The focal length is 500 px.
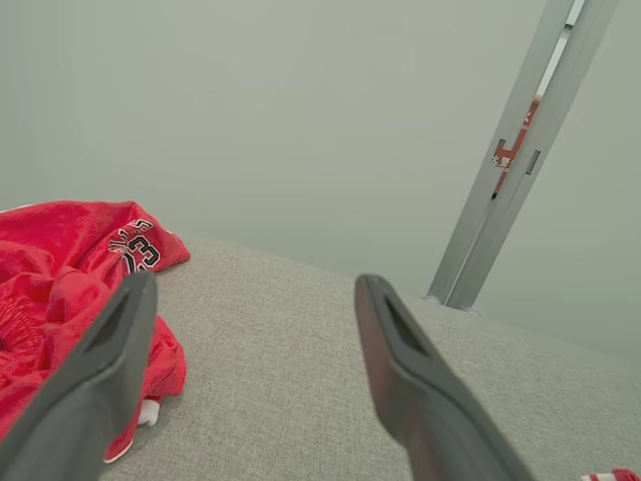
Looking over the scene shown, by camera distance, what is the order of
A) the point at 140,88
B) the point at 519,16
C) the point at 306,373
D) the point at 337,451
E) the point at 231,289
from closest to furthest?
the point at 337,451 → the point at 306,373 → the point at 231,289 → the point at 519,16 → the point at 140,88

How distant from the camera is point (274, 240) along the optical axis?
2.747ft

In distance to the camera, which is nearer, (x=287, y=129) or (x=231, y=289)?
(x=231, y=289)

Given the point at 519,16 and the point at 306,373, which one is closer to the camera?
the point at 306,373

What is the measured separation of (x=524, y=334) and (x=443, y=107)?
0.369 metres

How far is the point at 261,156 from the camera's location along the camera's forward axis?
79.3 cm

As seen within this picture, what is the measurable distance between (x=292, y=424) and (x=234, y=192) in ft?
1.877

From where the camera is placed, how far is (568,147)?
0.748 meters

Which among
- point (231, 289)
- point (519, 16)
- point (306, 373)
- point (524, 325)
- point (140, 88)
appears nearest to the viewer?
point (306, 373)

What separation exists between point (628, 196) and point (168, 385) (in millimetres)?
725

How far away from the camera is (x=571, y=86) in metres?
0.723

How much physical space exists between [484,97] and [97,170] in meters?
0.626

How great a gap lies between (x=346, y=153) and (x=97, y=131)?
42.1 centimetres

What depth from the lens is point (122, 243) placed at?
1.207ft

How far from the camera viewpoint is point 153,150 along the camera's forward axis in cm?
80.7

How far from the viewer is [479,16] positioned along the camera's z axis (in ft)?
2.313

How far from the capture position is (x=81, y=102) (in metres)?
0.790

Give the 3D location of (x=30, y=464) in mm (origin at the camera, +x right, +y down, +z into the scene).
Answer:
(-37, 29, 57)

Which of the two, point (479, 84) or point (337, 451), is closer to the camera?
point (337, 451)

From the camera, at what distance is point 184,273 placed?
1.418 ft

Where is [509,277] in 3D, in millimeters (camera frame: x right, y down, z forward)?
(290, 59, 820)

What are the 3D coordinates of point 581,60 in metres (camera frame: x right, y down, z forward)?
(0.339, -0.237, 0.712)

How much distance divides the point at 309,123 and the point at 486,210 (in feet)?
0.973
